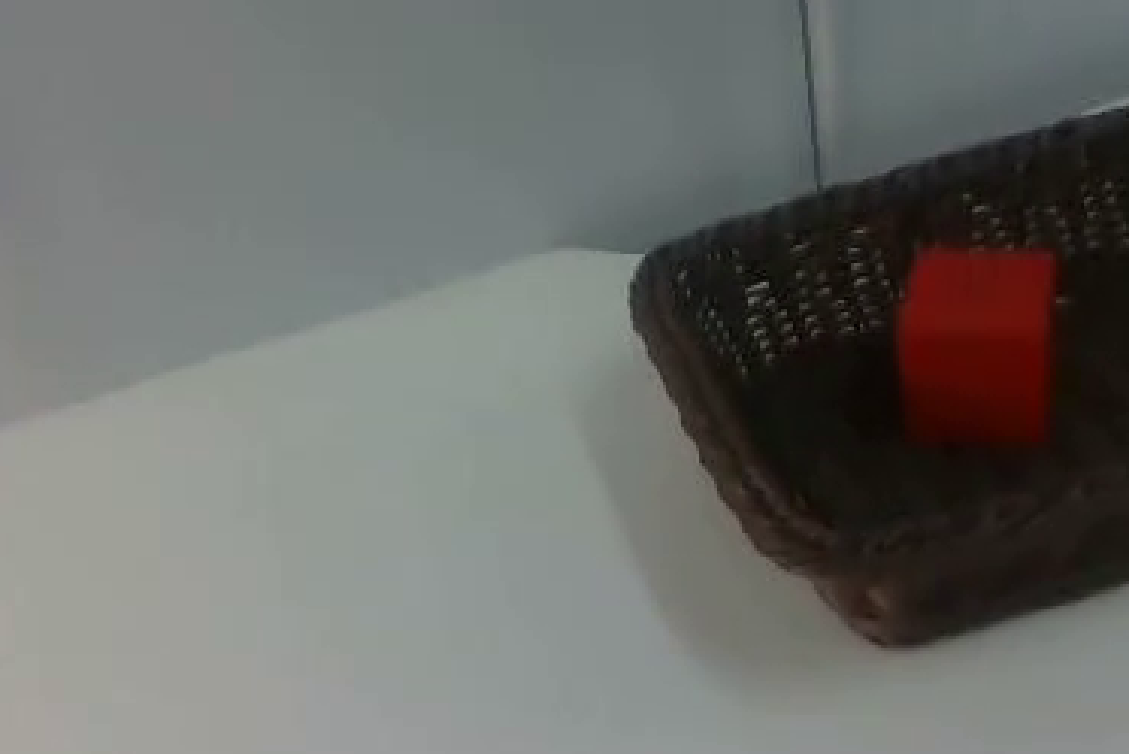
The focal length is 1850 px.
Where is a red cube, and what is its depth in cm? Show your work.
Location: (976, 316)
Edge pixels: (972, 444), (977, 254)
Span in pixels = √((977 − 972)² + (444 − 254)²) = 190 px
True span ≈ 6.6 cm
Distance = focal length × true span / span in pixels = 1850 × 6.6 / 190 = 64.3 cm
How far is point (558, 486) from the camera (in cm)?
69.9
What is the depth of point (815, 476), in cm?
65.6
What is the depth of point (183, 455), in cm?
74.6
